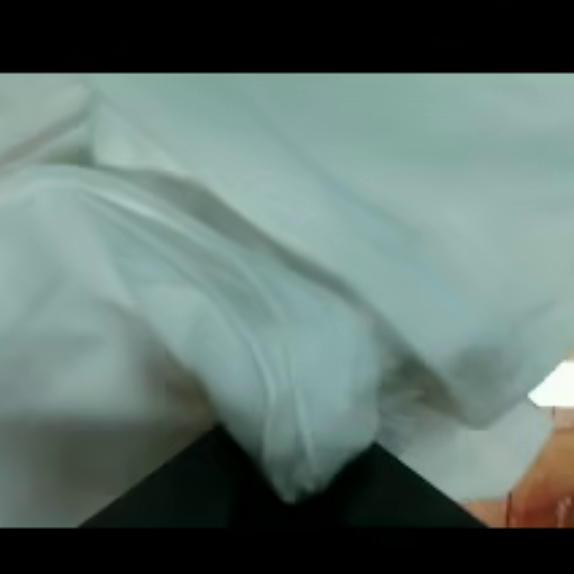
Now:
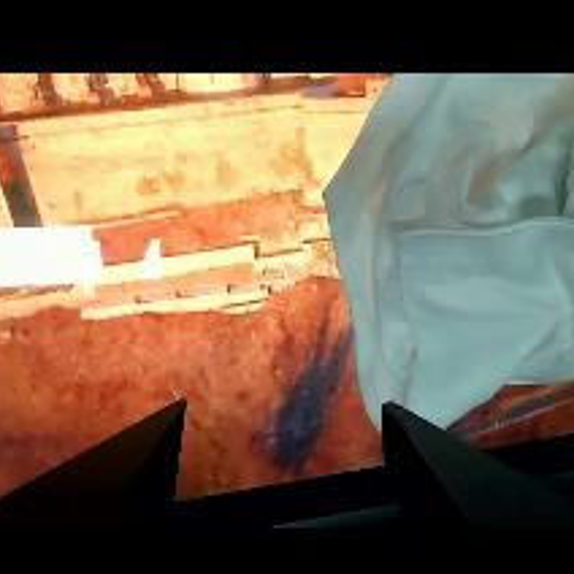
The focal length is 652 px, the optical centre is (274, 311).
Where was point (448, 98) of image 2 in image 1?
out of view
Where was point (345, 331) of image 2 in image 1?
out of view
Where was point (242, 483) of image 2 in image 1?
out of view
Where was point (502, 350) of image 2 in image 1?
out of view
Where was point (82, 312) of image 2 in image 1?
out of view
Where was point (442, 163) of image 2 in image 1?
out of view
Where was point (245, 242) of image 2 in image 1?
out of view
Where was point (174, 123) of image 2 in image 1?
out of view
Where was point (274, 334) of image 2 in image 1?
out of view
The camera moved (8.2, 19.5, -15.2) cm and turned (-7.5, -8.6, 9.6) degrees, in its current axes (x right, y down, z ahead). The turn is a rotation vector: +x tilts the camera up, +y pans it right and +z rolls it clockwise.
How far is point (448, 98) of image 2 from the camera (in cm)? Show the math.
In image 1: out of view, so can't triangulate
Depth ≈ 41.5 cm
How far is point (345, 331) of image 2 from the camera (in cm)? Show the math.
In image 1: out of view, so can't triangulate
Depth ≈ 45.6 cm
